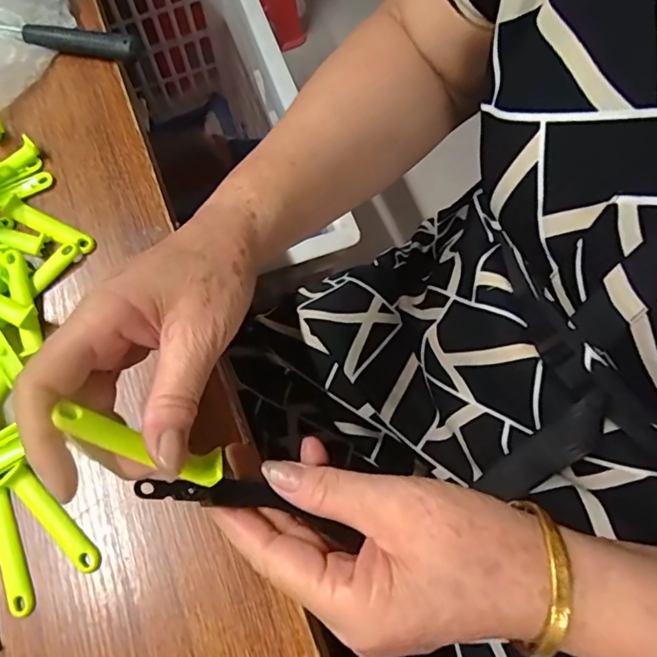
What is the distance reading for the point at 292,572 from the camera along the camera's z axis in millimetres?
221

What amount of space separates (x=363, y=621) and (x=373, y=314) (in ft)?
0.953

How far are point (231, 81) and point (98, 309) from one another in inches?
39.37

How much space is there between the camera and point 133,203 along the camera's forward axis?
0.361 m

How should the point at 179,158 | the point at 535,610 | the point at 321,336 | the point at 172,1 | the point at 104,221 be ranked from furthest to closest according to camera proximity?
1. the point at 179,158
2. the point at 172,1
3. the point at 321,336
4. the point at 104,221
5. the point at 535,610

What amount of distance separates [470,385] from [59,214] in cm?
31.5

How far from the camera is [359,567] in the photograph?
22.1 cm

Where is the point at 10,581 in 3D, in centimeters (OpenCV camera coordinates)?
(-18.3, 14.5, 27.8)

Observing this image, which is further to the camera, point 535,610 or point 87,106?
point 87,106

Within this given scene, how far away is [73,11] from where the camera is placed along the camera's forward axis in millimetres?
412

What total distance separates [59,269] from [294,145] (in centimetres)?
18.4

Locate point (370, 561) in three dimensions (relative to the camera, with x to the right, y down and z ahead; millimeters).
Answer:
(15, 95, 223)

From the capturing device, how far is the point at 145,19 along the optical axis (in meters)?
0.844

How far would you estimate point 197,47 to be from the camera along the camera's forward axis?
0.949 metres

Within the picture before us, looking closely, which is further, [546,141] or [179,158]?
[179,158]

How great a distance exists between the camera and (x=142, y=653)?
0.273 metres

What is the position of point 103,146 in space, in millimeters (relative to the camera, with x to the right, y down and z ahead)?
(-173, -139, 375)

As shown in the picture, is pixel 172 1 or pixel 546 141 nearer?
pixel 546 141

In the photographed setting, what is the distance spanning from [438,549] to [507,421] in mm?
164

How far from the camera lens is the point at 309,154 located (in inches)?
11.56

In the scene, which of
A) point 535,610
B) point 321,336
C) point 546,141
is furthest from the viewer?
point 321,336

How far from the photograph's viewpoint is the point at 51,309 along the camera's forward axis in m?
0.337

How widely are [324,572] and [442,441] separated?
22.0 centimetres
